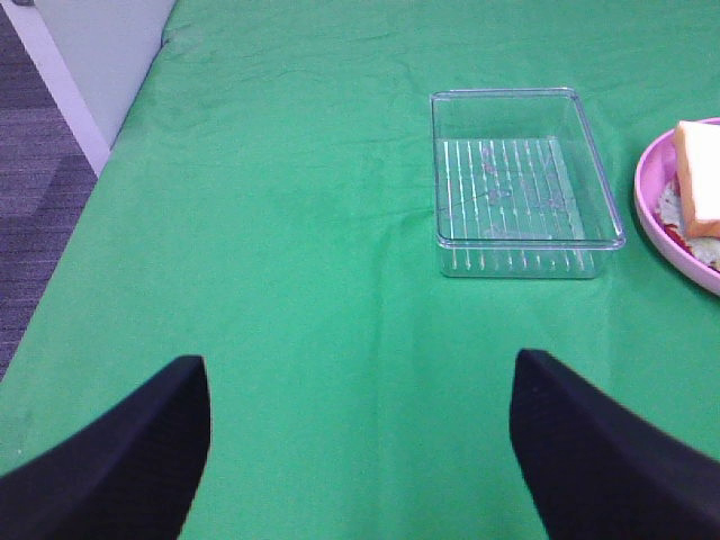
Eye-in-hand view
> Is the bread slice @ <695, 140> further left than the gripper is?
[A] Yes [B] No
B
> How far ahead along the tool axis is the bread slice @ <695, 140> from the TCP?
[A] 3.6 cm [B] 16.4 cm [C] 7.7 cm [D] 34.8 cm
D
